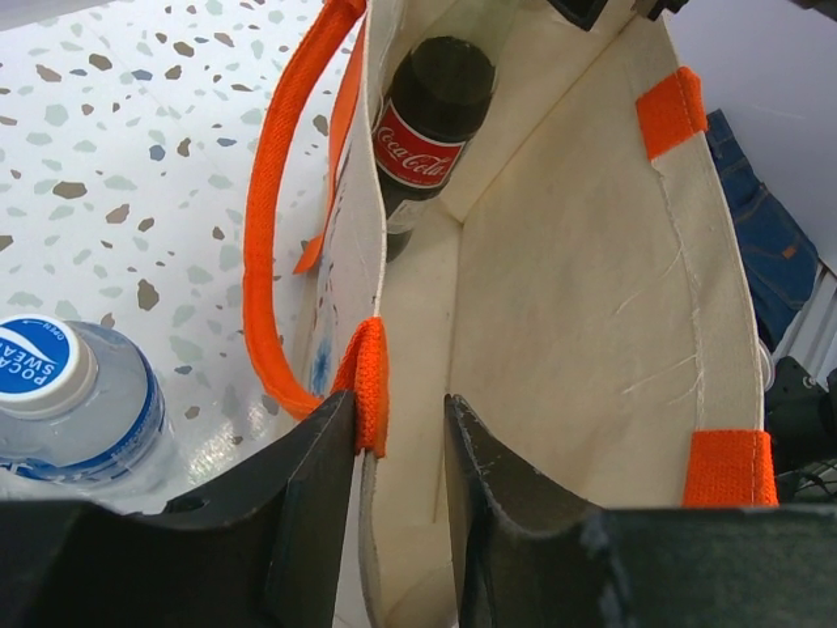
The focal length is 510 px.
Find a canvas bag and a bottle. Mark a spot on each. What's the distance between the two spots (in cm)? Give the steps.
Canvas bag: at (568, 287), depth ≈ 32.0 cm
Bottle: at (437, 101), depth ≈ 27.8 cm
Offset across the image ≈ 12.9 cm
Depth offset = 32.0 - 27.8 = 4.2 cm
Total distance = √(offset across the image² + depth offset²) = √(12.9² + 4.2²) = 13.6 cm
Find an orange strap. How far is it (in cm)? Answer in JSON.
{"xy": [730, 461], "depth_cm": 20.1}
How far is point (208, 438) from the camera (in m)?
0.35
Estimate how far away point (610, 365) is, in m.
0.28
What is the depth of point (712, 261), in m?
0.23
